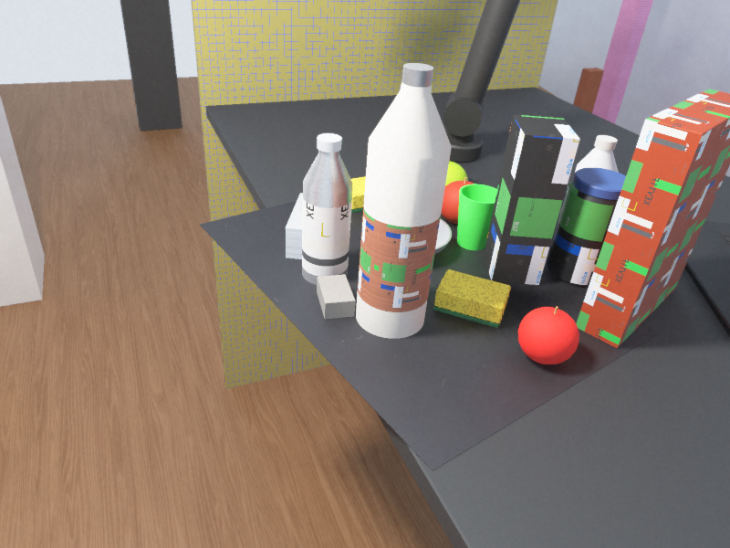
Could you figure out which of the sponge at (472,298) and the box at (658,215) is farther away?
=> sponge
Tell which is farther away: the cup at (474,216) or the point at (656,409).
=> cup at (474,216)
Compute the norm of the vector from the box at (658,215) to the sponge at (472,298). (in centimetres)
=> 23.1
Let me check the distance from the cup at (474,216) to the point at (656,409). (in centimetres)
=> 36.1
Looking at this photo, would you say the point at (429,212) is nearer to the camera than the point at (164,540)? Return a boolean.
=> True
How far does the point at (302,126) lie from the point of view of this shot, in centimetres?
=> 131.8
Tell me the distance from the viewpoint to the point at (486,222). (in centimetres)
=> 86.7
